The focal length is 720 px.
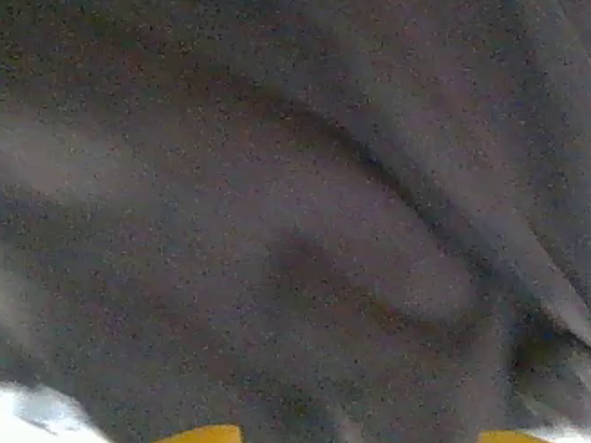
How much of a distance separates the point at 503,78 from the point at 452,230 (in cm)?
4.5

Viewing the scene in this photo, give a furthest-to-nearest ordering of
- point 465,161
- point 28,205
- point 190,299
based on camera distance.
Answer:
point 465,161 → point 190,299 → point 28,205

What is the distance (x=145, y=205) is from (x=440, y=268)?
0.08 m

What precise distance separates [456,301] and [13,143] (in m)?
0.12

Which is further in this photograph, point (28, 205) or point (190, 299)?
point (190, 299)

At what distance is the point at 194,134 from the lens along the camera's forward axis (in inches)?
6.45

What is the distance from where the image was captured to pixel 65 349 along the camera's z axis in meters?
0.17

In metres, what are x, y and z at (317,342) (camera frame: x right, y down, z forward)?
(0.006, 0.031, 0.186)

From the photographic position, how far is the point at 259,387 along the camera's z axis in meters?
0.18

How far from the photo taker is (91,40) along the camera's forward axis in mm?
153

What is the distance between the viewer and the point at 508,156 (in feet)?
0.66

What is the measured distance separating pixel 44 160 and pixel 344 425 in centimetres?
10.3

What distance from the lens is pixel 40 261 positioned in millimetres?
157

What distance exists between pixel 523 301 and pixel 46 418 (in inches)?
5.24

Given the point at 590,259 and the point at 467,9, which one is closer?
the point at 467,9

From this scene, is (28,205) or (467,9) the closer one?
(28,205)

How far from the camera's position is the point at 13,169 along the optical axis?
150mm

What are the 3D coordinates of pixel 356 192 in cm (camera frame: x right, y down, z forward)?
(1.6, -0.7, 18.3)

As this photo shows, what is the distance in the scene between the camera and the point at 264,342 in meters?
0.18

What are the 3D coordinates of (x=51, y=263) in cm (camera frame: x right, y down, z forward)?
(-5.2, 0.9, 15.8)

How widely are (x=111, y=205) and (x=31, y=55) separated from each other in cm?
3.5

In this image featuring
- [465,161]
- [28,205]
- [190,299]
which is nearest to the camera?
[28,205]

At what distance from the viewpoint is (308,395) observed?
18.8 centimetres
